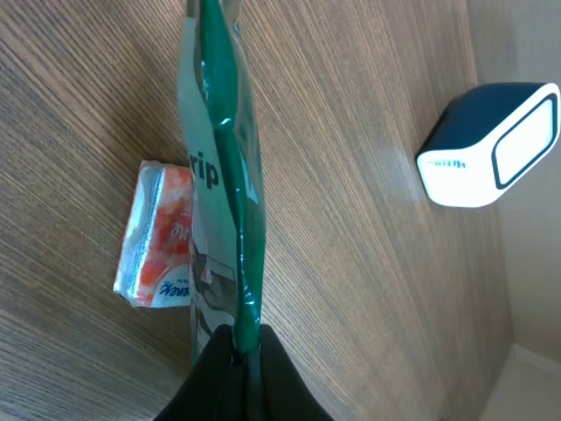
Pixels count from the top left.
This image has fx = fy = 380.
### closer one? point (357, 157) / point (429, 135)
point (357, 157)

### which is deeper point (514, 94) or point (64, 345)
point (514, 94)

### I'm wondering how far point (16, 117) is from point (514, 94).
40.8 cm

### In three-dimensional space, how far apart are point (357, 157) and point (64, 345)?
25.8 cm

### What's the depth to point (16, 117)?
15.3 cm

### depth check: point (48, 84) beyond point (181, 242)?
no

